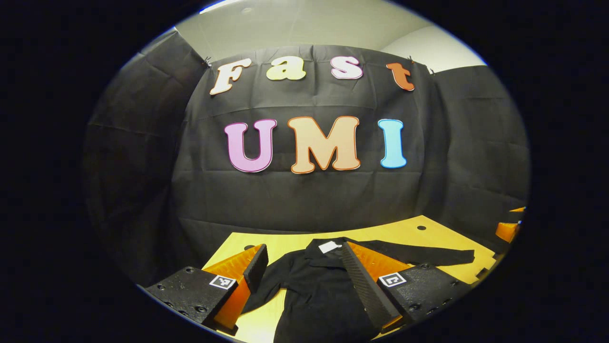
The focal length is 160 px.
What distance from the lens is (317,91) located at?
68.3 centimetres

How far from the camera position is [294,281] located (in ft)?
1.129

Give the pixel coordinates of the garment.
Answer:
(323, 291)

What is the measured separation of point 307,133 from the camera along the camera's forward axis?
2.270ft

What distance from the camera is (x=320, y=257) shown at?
1.563 feet

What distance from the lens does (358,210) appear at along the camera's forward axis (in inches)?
28.16

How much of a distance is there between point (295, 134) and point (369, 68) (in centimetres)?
69.2

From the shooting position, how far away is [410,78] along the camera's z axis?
2.120 feet

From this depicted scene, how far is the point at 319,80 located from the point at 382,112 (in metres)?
0.392

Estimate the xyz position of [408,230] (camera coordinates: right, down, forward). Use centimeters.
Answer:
(50.1, 31.1, 54.8)

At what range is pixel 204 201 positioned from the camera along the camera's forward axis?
2.450 feet

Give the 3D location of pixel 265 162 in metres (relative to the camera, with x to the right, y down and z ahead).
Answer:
(-0.193, -0.060, 0.735)

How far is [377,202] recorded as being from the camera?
0.704 m

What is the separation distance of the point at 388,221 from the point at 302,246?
1.659ft

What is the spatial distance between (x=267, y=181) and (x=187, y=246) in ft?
2.573
